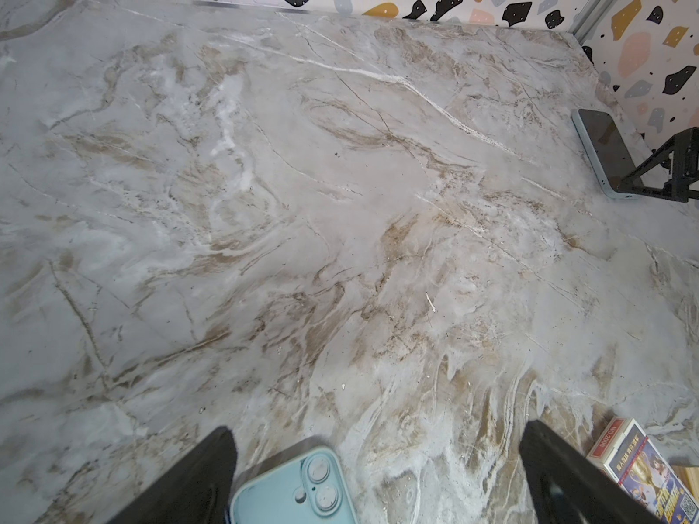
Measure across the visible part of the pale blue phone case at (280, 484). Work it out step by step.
Physical size ~ 7.2 cm
Edge pixels: (242, 484), (346, 484)
Size in pixels = 346 - 242 = 104 px
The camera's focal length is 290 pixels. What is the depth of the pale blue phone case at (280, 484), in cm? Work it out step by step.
Depth = focal length * physical size / size in pixels = 290 * 7.2 / 104 = 20.1 cm
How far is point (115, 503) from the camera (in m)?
0.185
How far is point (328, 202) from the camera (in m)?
0.300
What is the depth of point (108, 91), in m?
0.282
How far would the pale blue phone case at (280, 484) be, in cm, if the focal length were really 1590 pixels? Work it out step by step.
Depth = focal length * physical size / size in pixels = 1590 * 7.2 / 104 = 110.1 cm
